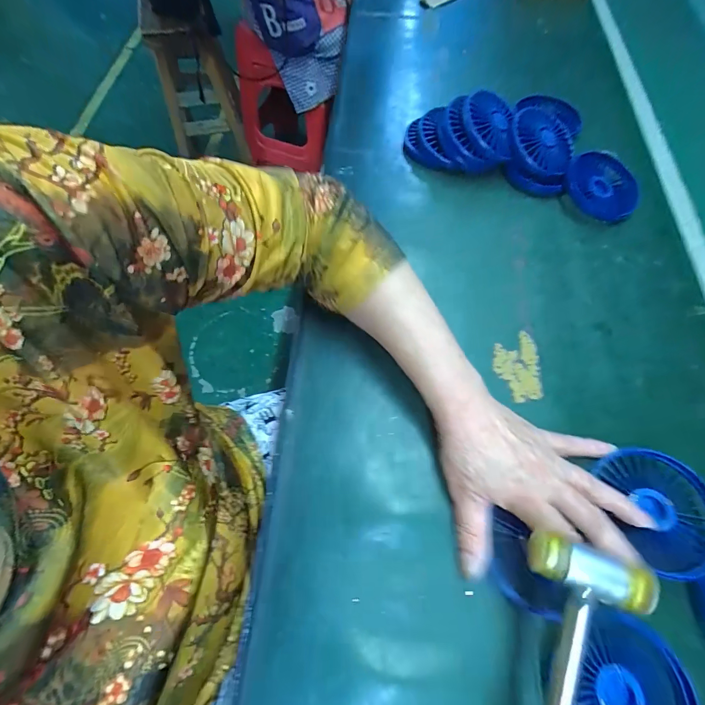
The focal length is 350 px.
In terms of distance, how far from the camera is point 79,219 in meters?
0.16

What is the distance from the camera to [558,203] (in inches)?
16.05

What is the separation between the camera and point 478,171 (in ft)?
1.33

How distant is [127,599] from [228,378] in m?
0.90

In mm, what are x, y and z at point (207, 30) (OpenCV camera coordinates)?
(-326, -722, 782)

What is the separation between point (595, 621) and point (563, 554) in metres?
0.08

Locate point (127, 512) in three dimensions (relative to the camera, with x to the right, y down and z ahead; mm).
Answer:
(-137, 98, 213)

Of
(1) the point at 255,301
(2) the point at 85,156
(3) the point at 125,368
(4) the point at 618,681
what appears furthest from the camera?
(1) the point at 255,301

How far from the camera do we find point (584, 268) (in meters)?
0.38

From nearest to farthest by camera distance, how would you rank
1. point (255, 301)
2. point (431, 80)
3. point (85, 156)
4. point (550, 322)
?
point (85, 156) → point (550, 322) → point (431, 80) → point (255, 301)

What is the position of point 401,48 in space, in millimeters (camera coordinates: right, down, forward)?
(93, -577, 663)

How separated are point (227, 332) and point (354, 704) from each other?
102.2cm

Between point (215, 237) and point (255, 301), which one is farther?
point (255, 301)

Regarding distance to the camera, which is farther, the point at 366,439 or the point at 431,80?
the point at 431,80

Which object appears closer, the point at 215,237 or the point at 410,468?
the point at 215,237

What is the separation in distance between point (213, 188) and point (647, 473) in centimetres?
37.7

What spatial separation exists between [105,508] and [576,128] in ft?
2.04

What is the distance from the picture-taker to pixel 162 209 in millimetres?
183

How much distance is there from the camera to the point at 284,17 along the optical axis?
759 millimetres

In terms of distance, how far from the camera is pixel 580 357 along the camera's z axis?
32.7cm

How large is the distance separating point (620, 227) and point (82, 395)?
520mm

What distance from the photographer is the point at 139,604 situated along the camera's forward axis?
8.52 inches

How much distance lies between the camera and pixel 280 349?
1096mm
